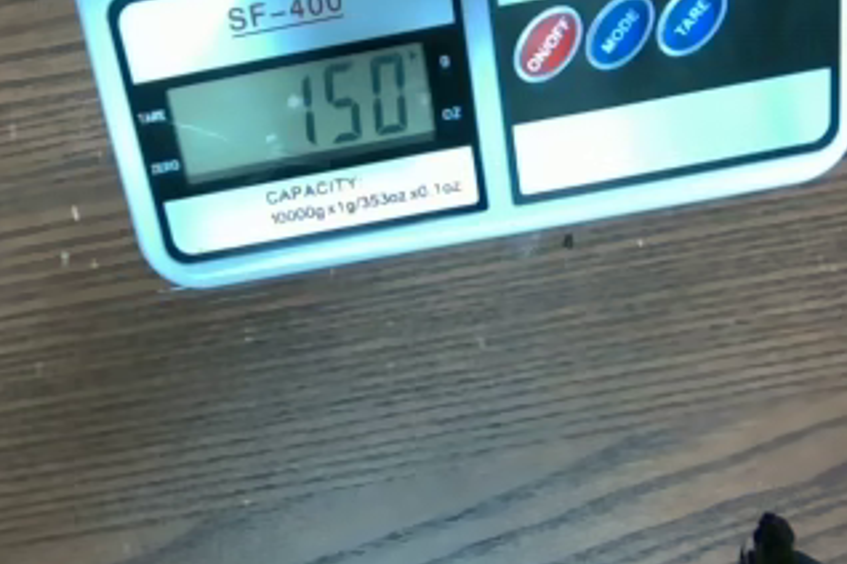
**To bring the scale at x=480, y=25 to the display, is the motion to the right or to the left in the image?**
left

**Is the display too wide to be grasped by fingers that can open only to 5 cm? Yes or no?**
no

